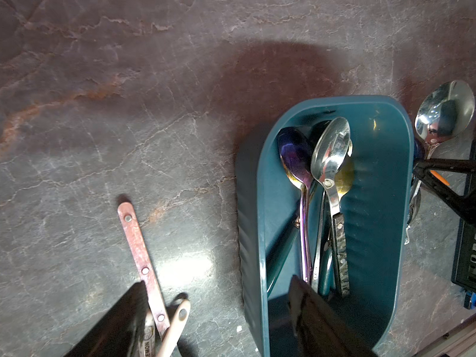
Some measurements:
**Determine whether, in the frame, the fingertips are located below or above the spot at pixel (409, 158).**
below

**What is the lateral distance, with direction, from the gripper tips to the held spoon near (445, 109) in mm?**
right: 286

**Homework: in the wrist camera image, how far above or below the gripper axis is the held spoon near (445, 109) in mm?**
up: 46

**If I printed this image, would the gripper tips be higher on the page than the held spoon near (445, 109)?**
no

